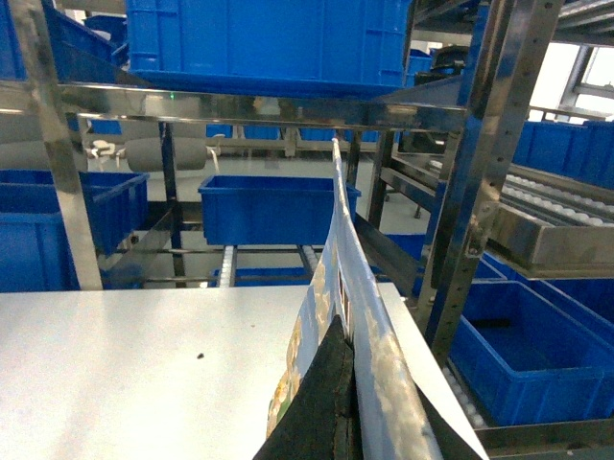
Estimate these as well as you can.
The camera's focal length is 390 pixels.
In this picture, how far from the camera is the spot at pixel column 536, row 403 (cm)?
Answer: roughly 88.2 cm
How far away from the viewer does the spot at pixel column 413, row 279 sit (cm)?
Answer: roughly 93.8 cm
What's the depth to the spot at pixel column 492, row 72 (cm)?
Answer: roughly 64.9 cm
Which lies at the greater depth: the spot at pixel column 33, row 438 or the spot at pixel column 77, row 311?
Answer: the spot at pixel column 77, row 311
